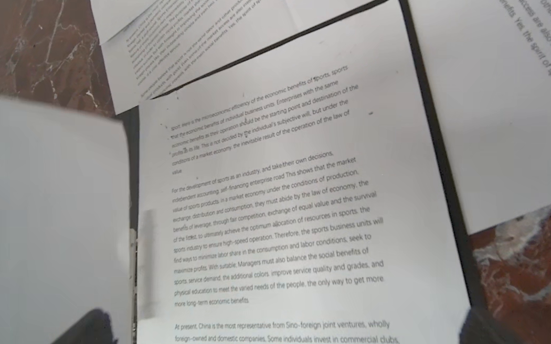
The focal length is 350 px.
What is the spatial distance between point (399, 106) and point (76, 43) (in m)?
0.347

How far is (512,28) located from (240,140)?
16.3 centimetres

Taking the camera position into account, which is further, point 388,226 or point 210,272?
point 210,272

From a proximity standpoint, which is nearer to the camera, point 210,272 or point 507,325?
point 507,325

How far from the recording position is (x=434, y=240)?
0.563ft

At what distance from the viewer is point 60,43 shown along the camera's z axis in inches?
15.32

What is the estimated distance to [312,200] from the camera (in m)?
0.207

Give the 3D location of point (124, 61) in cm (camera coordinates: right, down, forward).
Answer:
(-14.0, -9.7, 32.1)

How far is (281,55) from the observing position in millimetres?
228

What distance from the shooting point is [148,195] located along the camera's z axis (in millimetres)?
275

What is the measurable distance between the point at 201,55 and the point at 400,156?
169 millimetres

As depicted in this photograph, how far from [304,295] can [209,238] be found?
0.243 feet

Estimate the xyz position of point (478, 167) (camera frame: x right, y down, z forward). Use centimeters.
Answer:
(9.5, -0.3, 16.5)

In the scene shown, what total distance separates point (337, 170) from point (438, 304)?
0.250ft

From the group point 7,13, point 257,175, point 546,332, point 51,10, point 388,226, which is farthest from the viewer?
point 7,13

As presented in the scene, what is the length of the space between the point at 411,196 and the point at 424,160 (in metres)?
0.018

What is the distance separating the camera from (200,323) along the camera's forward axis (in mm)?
238

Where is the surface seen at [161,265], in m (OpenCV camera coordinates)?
(-0.080, 0.059, 0.260)

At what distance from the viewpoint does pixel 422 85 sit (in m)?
0.180

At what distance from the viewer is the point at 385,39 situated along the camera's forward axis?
192 millimetres

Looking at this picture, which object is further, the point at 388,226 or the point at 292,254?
the point at 292,254

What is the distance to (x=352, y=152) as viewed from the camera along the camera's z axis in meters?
0.197

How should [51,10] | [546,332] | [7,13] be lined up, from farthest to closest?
[7,13]
[51,10]
[546,332]
